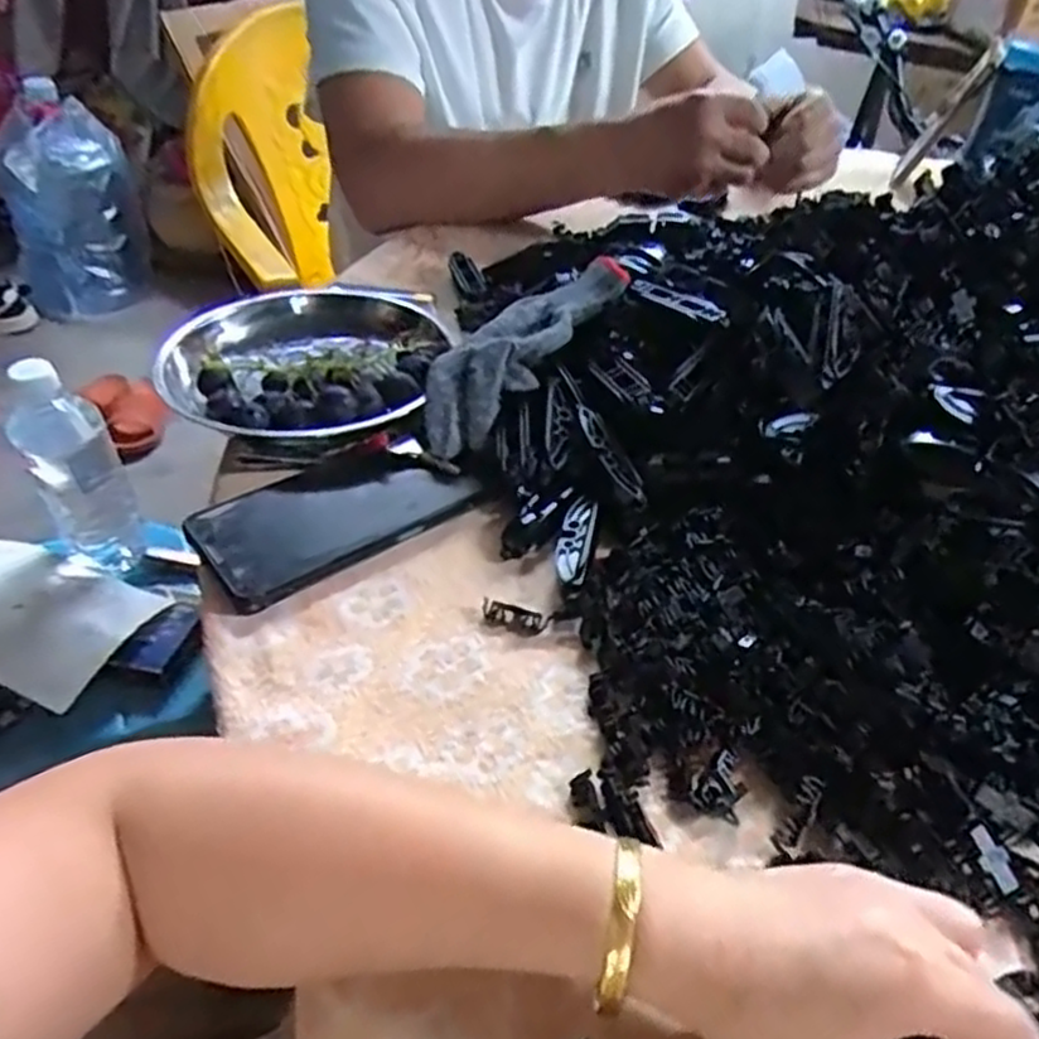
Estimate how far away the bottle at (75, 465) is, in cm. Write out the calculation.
Opposite edges: (18, 360), (129, 572)
Real size ~ 20.4 cm
Size in the image = sqrt((129 - 18)**2 + (572 - 360)**2) = 239 px
Focal length ~ 860 px
Depth = focal length * real size / size in the image = 860 * 20.4 / 239 = 73.4 cm
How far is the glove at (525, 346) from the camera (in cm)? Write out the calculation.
Opposite edges: (608, 256), (429, 451)
Real size ~ 16.4 cm
Size in the image = sqrt((608 - 429)**2 + (451 - 256)**2) = 265 px
Depth = focal length * real size / size in the image = 860 * 16.4 / 265 = 53.2 cm
